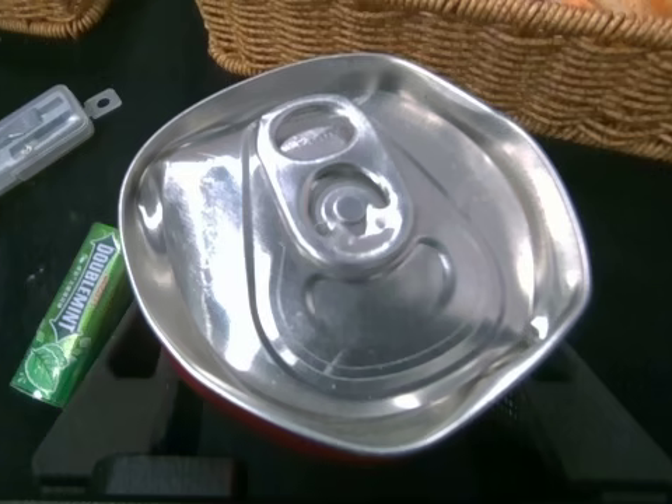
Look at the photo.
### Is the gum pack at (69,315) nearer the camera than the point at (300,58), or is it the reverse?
the gum pack at (69,315)

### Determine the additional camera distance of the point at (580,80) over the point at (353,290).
approximately 10.6 cm

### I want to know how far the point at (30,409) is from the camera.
approximately 19.0 cm

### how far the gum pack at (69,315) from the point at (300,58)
approximately 16.4 cm

